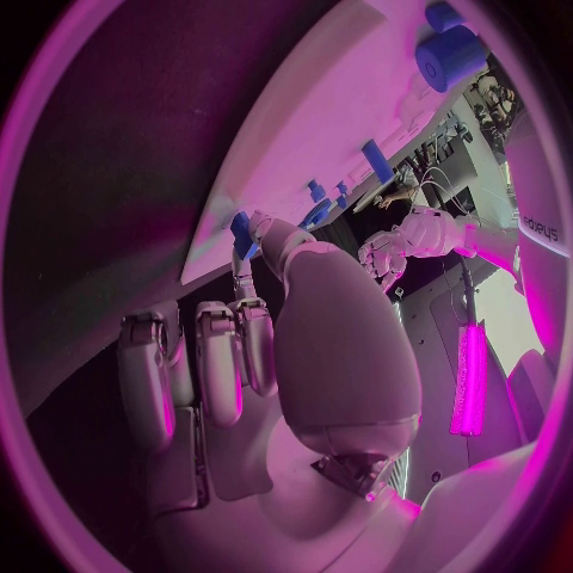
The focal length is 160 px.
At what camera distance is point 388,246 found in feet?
1.135

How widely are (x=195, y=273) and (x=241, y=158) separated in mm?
140

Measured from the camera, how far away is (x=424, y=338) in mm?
1529

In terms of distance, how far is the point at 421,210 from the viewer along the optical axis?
0.925 ft

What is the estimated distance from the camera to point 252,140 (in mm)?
63

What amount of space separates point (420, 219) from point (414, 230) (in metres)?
0.029

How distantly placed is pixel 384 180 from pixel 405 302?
312.4cm

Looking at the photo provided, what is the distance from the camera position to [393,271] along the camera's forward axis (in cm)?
34.1

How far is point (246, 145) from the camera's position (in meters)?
0.064

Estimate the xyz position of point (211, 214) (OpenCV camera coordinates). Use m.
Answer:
(-0.046, -0.038, 0.098)

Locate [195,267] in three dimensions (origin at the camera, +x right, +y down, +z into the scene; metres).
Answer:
(-0.093, -0.015, 0.160)

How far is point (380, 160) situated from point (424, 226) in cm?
28.0

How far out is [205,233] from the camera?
0.115 meters

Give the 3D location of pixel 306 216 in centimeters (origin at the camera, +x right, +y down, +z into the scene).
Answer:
(4.3, -9.7, 27.3)

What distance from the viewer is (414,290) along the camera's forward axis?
230.2cm

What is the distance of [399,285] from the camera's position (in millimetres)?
2518
